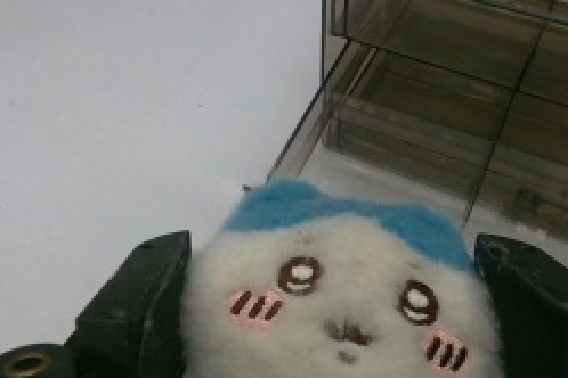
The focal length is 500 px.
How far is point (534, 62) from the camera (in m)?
0.17
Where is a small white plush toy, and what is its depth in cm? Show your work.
Location: (341, 329)
Edges: (183, 295), (498, 359)
Size in the image = √((498 - 183)² + (359 - 295)²) = 321 px
True size ≈ 5.0 cm
Depth = focal length · true size / size in the image = 500 · 5.0 / 321 = 7.8 cm
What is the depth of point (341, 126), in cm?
26.2
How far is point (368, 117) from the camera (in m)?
0.26
